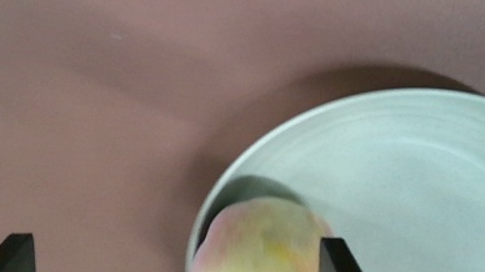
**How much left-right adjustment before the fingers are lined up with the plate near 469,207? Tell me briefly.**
About 5.9 in to the right.

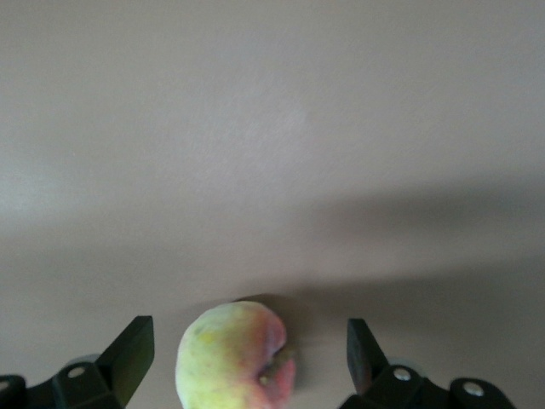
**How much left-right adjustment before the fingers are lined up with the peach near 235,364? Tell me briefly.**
About 0.4 in to the left.

